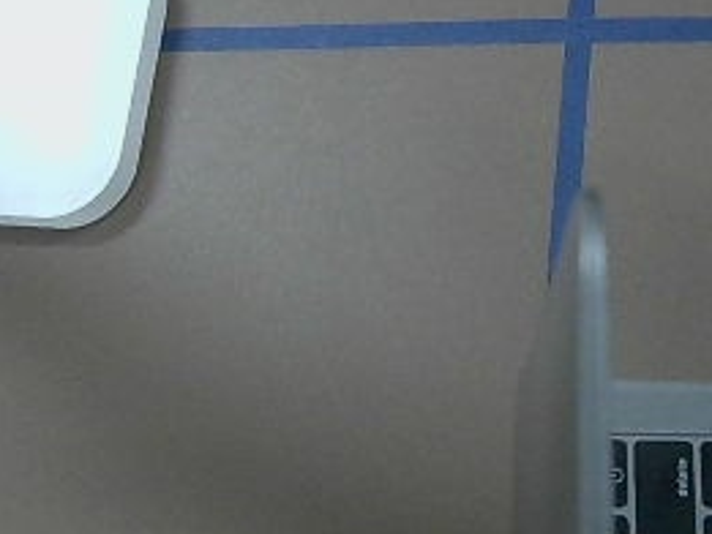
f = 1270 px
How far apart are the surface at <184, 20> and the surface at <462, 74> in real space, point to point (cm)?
My estimate is 12.0cm.
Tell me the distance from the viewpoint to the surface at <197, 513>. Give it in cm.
46.6cm, roughly.
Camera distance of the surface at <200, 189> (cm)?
About 50.1cm.
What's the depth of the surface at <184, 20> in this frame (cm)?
Roughly 52.2cm from the viewpoint.
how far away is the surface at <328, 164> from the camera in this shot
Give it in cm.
48.7cm, roughly.
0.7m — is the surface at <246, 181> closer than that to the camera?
Yes.
